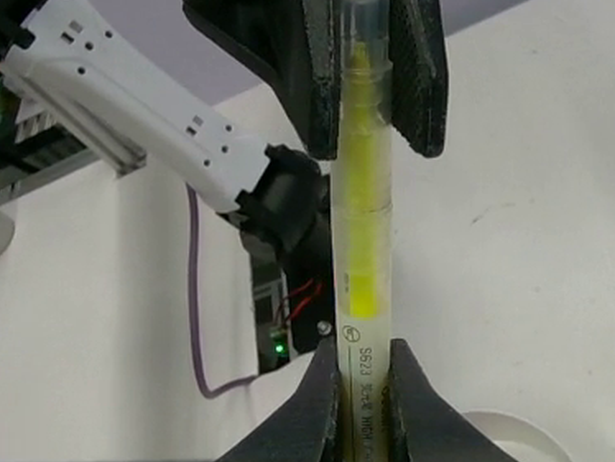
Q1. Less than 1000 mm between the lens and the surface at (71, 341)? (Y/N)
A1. Y

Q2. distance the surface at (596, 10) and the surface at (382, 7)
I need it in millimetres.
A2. 686

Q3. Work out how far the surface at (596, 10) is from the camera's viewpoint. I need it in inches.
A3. 26.4

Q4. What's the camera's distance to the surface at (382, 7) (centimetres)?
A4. 8.9

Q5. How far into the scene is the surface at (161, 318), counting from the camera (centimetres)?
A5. 72.7

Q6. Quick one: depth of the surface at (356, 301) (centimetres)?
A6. 10.9

